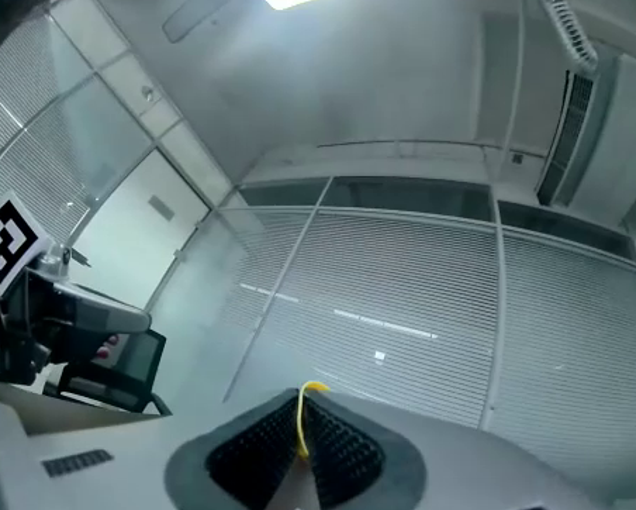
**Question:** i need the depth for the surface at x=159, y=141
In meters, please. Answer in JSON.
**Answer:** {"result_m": 1.670}

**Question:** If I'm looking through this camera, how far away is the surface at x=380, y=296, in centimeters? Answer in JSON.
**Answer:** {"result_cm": 115.8}

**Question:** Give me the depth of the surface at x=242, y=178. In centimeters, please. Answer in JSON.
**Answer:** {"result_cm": 262.0}

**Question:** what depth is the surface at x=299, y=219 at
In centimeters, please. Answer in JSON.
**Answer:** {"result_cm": 176.0}

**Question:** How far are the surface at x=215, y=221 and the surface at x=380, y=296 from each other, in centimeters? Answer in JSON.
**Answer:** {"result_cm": 190.4}

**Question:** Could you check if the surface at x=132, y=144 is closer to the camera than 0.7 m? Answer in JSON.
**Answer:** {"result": false}

